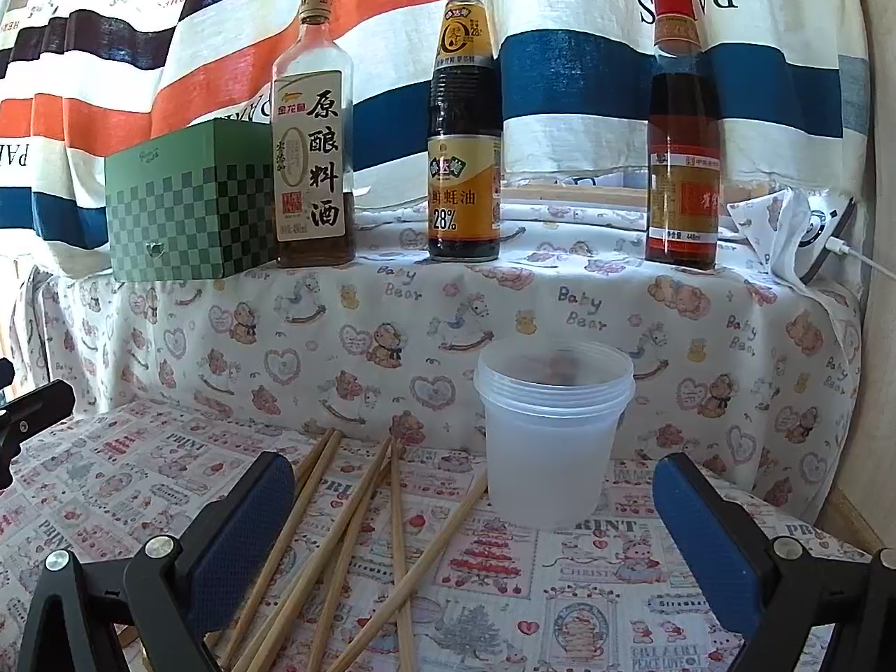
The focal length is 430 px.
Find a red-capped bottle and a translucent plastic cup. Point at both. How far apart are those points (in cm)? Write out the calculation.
Red-capped bottle: at (683, 132), depth ≈ 28.8 cm
Translucent plastic cup: at (554, 401), depth ≈ 21.8 cm
Offset across the image ≈ 23.1 cm
Depth offset = 28.8 − 21.8 = 7.0 cm
Distance = √(offset across the image² + depth offset²) = √(23.1² + 7.0²) = 24.1 cm
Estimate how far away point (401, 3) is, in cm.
29.9
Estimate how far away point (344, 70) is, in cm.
29.3
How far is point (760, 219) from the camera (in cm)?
32.6
